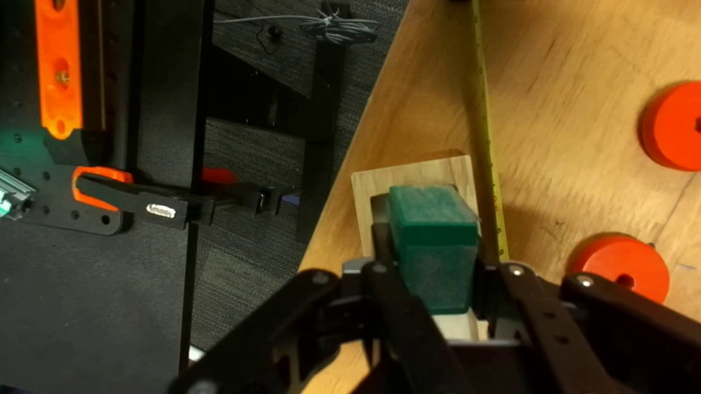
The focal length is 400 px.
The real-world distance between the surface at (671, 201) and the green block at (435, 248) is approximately 12 cm.
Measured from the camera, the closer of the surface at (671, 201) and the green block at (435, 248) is the green block at (435, 248).
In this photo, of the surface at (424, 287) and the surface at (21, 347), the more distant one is the surface at (21, 347).
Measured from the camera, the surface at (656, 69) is 17 cm away.
